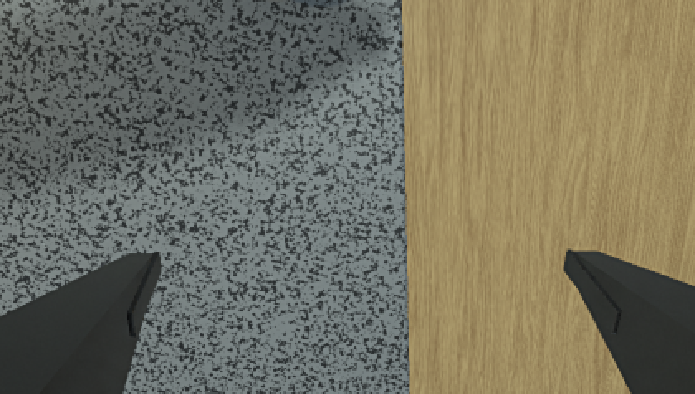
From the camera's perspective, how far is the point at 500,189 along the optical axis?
1372 millimetres

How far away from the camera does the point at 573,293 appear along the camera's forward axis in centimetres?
148.3

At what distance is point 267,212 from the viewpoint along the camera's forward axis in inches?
18.28

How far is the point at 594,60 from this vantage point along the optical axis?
4.215 feet

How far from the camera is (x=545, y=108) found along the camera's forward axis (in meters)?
1.313

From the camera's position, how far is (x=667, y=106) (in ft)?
4.375

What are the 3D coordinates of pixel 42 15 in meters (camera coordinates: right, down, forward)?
(-0.200, -0.118, 0.400)

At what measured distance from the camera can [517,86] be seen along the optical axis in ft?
4.237

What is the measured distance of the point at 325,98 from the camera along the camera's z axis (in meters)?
0.436

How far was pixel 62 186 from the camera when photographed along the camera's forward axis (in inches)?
17.47
